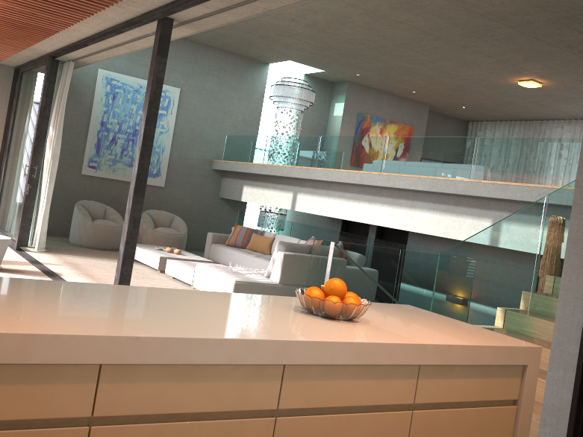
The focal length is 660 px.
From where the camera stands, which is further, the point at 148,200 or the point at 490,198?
the point at 148,200

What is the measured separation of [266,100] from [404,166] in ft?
19.5

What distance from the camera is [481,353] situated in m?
2.67

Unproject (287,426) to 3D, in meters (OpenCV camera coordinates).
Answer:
(-0.02, 0.68, 2.19)

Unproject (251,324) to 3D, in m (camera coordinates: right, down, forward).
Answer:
(-0.14, 0.36, 2.28)

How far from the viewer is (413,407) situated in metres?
2.54

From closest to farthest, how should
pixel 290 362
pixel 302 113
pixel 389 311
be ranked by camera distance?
pixel 290 362
pixel 389 311
pixel 302 113

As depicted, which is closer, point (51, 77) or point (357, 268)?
point (357, 268)

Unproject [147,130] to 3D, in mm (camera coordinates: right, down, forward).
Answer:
(-1415, -861, 6387)

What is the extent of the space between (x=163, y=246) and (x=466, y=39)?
6.00 metres

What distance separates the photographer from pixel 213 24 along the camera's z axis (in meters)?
6.41

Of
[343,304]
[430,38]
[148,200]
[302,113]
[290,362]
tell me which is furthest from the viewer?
[302,113]

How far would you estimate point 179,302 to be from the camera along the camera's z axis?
2468 millimetres

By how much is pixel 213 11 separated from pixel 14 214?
5.73 m

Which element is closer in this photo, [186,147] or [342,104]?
[186,147]

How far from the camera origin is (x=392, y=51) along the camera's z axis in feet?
38.5

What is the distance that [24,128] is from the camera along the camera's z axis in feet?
33.7

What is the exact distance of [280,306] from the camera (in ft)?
9.06

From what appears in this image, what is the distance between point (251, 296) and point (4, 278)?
1030mm

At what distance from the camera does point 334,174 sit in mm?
10478

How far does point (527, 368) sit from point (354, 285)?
198 inches

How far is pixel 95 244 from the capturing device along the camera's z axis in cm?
1124

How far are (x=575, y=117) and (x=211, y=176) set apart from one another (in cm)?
845
